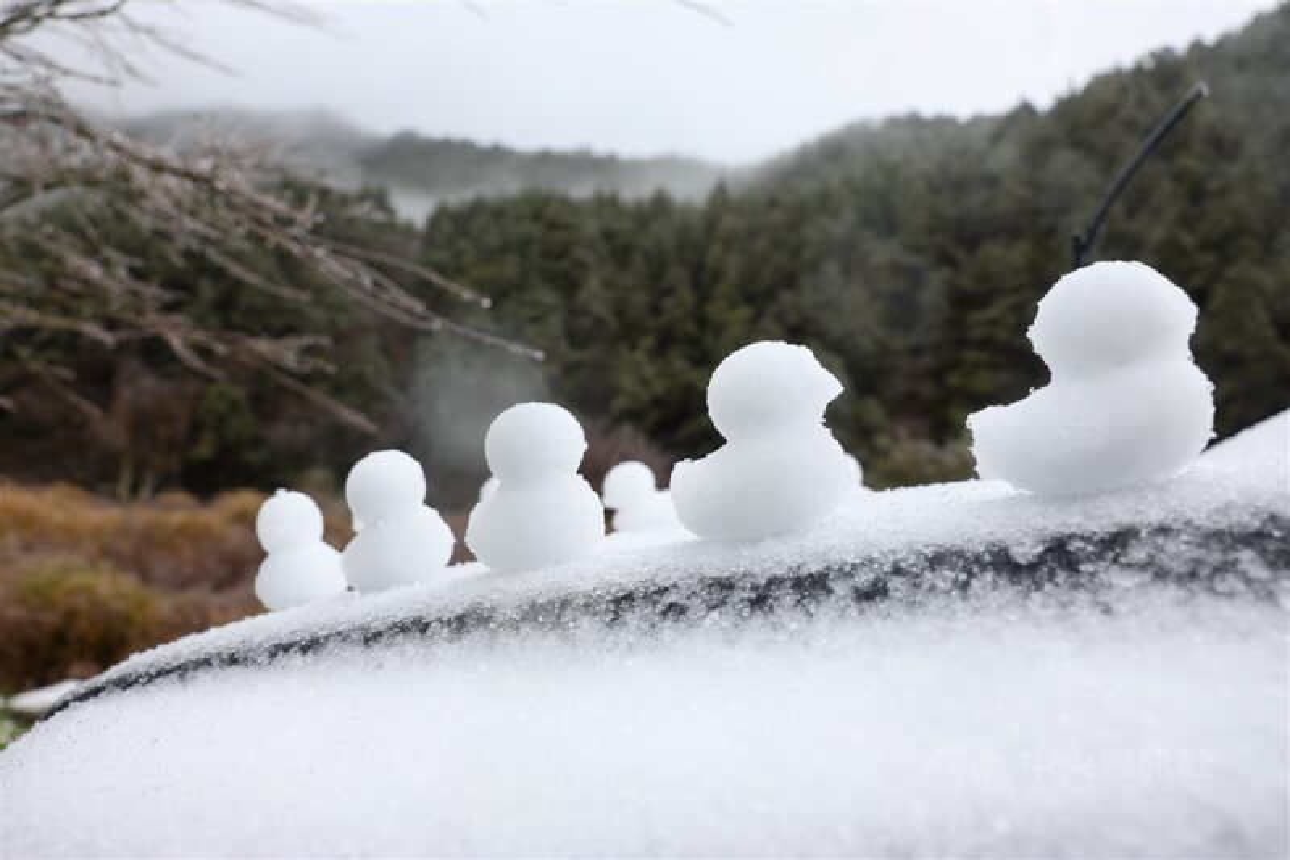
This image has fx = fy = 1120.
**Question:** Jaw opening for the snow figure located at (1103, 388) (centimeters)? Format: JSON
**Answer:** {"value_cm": 7.5}

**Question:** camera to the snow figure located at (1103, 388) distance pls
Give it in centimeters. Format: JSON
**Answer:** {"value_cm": 33.8}

